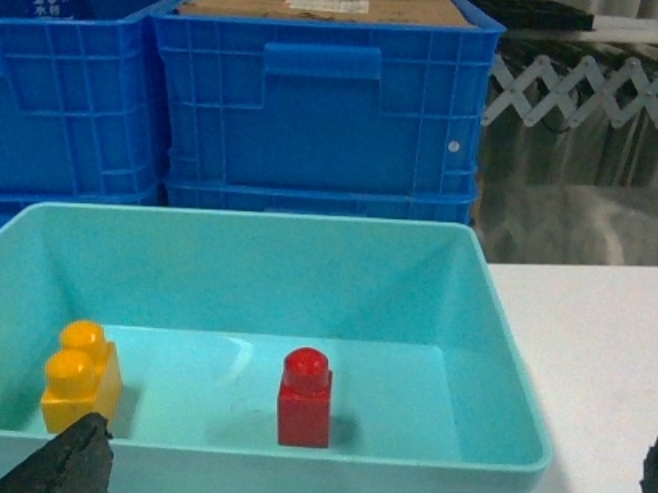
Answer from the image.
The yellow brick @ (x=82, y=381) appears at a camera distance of 14 inches.
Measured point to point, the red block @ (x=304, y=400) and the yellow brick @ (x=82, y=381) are 5 inches apart.
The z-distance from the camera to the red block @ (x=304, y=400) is 14 inches.
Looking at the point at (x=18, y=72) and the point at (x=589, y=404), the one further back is the point at (x=18, y=72).
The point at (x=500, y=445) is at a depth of 12 inches.
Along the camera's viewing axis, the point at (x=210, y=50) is 23 inches out.
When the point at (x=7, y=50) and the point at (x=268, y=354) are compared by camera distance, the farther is the point at (x=7, y=50).
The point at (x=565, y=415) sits 16 inches from the camera.
